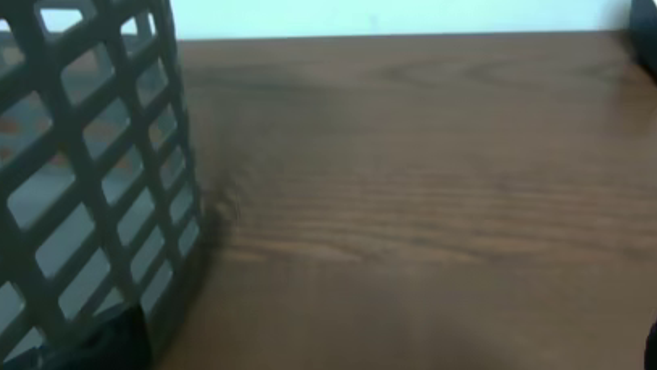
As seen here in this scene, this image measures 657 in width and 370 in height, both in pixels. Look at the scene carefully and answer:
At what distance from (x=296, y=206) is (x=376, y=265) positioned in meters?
0.081

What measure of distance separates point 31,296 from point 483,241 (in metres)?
0.240

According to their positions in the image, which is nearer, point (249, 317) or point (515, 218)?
point (249, 317)

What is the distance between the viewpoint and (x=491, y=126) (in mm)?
424

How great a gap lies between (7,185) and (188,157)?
0.371 ft

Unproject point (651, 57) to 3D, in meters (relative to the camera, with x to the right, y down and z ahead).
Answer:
(0.306, -0.120, 0.454)

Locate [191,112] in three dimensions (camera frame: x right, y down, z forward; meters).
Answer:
(-0.124, -0.067, 0.496)

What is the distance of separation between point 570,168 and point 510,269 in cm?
11.5

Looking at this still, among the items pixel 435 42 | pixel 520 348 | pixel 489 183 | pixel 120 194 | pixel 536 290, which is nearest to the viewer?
pixel 120 194

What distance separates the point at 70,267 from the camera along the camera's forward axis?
19.7 cm

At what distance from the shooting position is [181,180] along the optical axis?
268 millimetres

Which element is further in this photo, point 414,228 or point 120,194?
point 414,228

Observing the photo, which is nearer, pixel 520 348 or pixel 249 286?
pixel 520 348

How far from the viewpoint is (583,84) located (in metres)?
0.460

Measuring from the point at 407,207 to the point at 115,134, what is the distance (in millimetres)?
204

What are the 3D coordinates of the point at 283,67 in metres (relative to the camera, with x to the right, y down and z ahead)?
(-0.045, -0.123, 0.551)

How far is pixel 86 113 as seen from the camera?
0.191m

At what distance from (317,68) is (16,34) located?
0.399 metres

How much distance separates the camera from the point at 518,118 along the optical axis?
0.428 metres

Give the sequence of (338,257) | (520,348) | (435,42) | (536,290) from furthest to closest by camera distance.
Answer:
(435,42) > (338,257) > (536,290) > (520,348)

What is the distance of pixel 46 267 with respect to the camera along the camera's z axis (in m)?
0.186

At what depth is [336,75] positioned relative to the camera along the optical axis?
1.716 ft

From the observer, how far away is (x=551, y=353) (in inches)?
10.27
